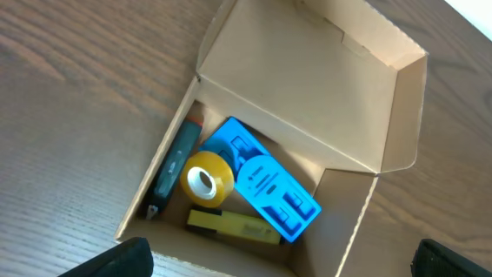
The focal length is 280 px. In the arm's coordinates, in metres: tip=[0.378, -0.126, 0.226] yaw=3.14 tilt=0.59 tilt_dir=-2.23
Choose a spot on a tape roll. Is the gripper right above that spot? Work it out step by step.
Tape roll: at (207, 175)
Spot straight below the gripper: (201, 185)
Error right in the picture ≈ 0.004 m
Error up in the picture ≈ 0.011 m
Picture right, in the arm's axes = (cos(yaw), sin(yaw)) = (cos(3.14), sin(3.14)) = (-1.000, 0.002)
Picture up, in the arm's axes = (-sin(yaw), cos(yaw)) = (-0.002, -1.000)
Move = error right × picture right + error up × picture up = 0.004 × (-1.000, 0.002) + 0.011 × (-0.002, -1.000) = (-0.004, -0.011) m
Goal = tip + move = (0.378, -0.126) + (-0.004, -0.011) = (0.374, -0.137) m
Length of the move = √((-0.004)² + (-0.011)²) = 0.012 m
Lined up (within 0.02 m)? 0.012 < 0.02, so yes
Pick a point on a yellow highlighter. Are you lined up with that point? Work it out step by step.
Yellow highlighter: at (211, 221)
Spot straight below the gripper: (201, 185)
Error right in the picture ≈ 0.012 m
Error up in the picture ≈ -0.040 m
Picture right, in the arm's axes = (cos(yaw), sin(yaw)) = (cos(3.14), sin(3.14)) = (-1.000, 0.002)
Picture up, in the arm's axes = (-sin(yaw), cos(yaw)) = (-0.002, -1.000)
Move = error right × picture right + error up × picture up = 0.012 × (-1.000, 0.002) + (-0.040) × (-0.002, -1.000) = (-0.012, 0.040) m
Goal = tip + move = (0.378, -0.126) + (-0.012, 0.040) = (0.366, -0.086) m
Length of the move = √((-0.012)² + 0.040²) = 0.042 m
Lined up (within 0.02 m)? 0.042 ≥ 0.02, so no
